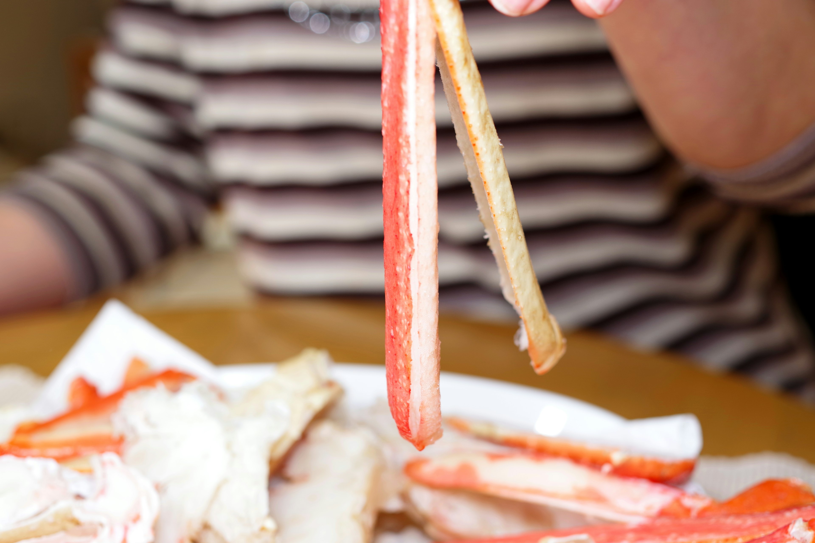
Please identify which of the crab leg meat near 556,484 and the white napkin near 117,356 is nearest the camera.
The crab leg meat is closest.
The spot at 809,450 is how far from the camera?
I'd estimate 397 mm.
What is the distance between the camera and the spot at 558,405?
394 mm.
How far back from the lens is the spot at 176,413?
Approximately 319 mm.
